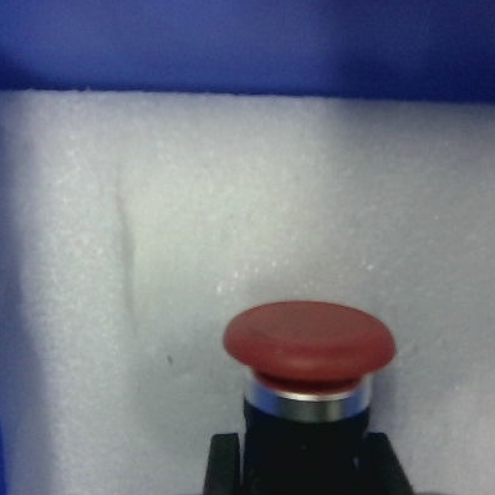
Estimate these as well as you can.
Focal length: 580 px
- the red button at pixel (316, 346) real width (centimetres): 3.5
